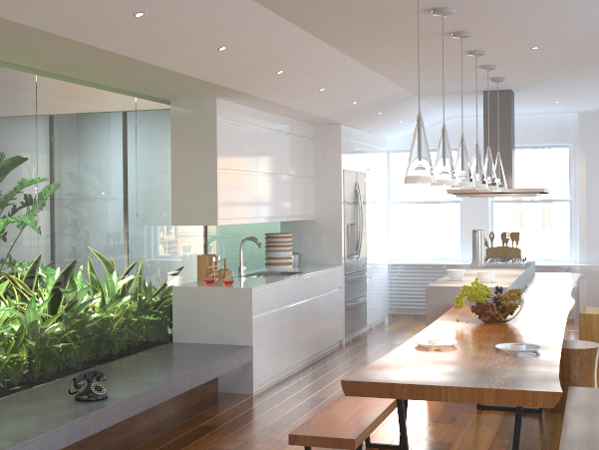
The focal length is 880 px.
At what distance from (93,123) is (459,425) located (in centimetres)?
312

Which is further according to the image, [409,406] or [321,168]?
[321,168]

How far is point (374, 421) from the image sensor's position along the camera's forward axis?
14.2 feet

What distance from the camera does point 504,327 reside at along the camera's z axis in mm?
5195

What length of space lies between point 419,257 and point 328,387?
4.86m

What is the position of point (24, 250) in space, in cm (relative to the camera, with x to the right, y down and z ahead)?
(-161, 15, 518)

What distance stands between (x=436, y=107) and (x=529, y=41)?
13.2ft

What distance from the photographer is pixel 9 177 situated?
505 cm

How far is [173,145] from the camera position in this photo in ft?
22.7

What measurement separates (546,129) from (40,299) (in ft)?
24.4

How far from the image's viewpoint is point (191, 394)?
6.40m

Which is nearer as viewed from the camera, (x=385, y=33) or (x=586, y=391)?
(x=586, y=391)

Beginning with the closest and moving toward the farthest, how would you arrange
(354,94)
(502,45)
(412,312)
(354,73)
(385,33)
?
(385,33) → (502,45) → (354,73) → (354,94) → (412,312)

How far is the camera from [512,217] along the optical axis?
11170 millimetres

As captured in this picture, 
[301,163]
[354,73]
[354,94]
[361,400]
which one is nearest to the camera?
[361,400]

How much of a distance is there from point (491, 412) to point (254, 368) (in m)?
1.81

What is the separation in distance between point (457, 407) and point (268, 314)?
1691 millimetres

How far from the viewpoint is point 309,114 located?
8.08 metres

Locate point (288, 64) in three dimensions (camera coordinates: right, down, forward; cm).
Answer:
(-8, -112, 614)

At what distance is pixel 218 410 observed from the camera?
6.24 m

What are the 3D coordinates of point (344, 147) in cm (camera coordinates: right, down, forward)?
(47, -81, 918)

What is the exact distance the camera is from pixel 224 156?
22.8 ft

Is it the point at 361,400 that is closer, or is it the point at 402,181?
the point at 361,400
